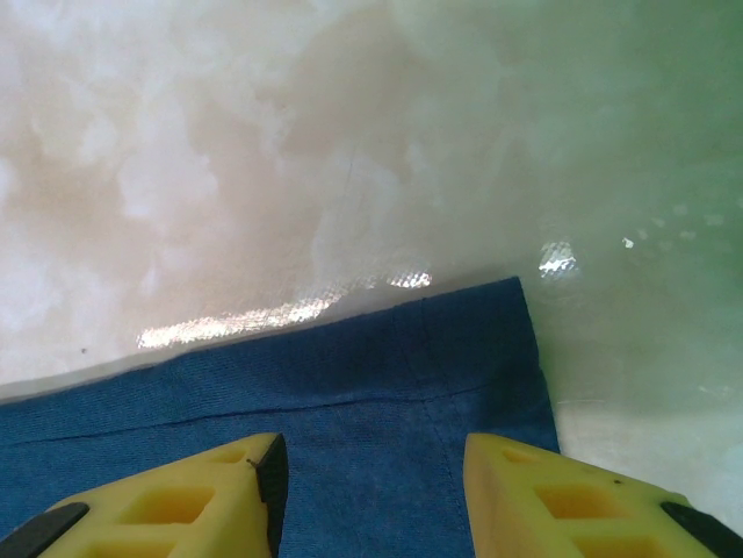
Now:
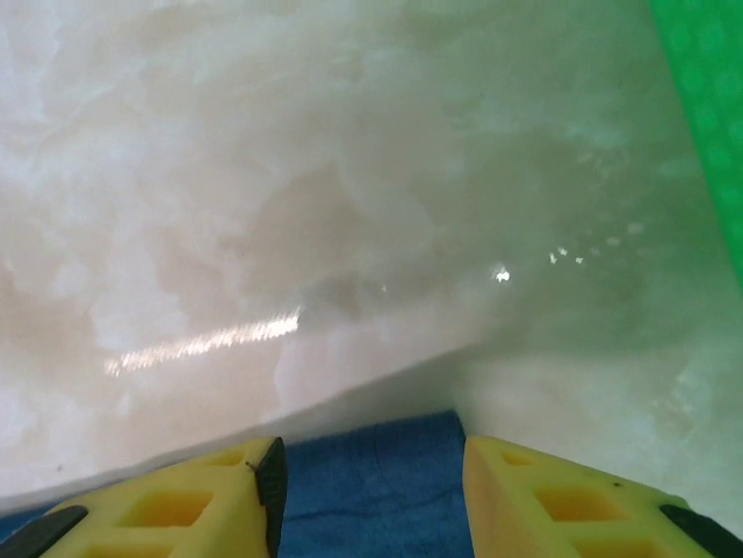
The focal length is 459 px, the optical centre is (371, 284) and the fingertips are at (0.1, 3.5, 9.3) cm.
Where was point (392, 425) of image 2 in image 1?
[443, 299]
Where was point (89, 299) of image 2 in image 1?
[117, 163]
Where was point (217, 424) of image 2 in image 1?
[246, 305]
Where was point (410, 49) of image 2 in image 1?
out of view
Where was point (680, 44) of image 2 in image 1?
out of view
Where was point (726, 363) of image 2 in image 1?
out of view
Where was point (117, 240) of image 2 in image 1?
[147, 94]
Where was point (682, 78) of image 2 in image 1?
out of view
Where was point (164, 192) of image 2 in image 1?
[198, 37]
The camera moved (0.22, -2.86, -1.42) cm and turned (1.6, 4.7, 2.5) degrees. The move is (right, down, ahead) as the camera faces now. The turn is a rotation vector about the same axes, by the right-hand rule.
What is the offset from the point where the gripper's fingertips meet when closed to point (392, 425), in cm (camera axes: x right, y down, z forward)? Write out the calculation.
Same point in image 1: (443, 299)
Lens distortion: small
Without the rotation = (443, 299) rotated by (-1.6, -4.7, -2.5) degrees = (406, 309)
Shift in y = 309 - 425 = -116 px
Pixels from centre = 309 - 284 = 25 px
Depth = (focal length · move down - pixels from centre · move ahead) / shift = (459 · (-2.86) - 25 · (-1.42)) / (-116) = (-1312.74 - (-35.5)) / (-116) = -1277.24 / (-116) = 11.0 cm
Right of the camera = (x - centre x) · depth / focal length = (392 - 371) · 11.0 / 459 = 0.5 cm
Down from the camera = (y - centre y) · depth / focal length = (425 - 284) · 11.0 / 459 = 3.4 cm
Offset = (right, down, depth) - fingertips = (0.5, 3.4, 11.0) - (0.1, 3.5, 9.3) = (0.4, -0.1, 1.7) cm
Would the fingertips close on that exact spot? maybe
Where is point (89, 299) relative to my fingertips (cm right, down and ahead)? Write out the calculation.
Same point in image 1: (117, 163)
Lens distortion: small
Without the rotation = (117, 163) rotated by (-1.6, -4.7, -2.5) degrees = (62, 183)
Shift in y = 183 - 299 = -116 px
Pixels from centre = 183 - 284 = -101 px
Depth = (focal length · move down - pixels from centre · move ahead) / shift = (459 · (-2.86) - (-101) · (-1.42)) / (-116) = (-1312.74 - 143.42) / (-116) = -1456.16 / (-116) = 12.6 cm
Right of the camera = (x - centre x) · depth / focal length = (89 - 371) · 12.6 / 459 = -7.7 cm
Down from the camera = (y - centre y) · depth / focal length = (299 - 284) · 12.6 / 459 = 0.4 cm
Offset = (right, down, depth) - fingertips = (-7.7, 0.4, 12.6) - (0.1, 3.5, 9.3) = (-7.8, -3.1, 3.3) cm
Would the fingertips close on that exact spot? no
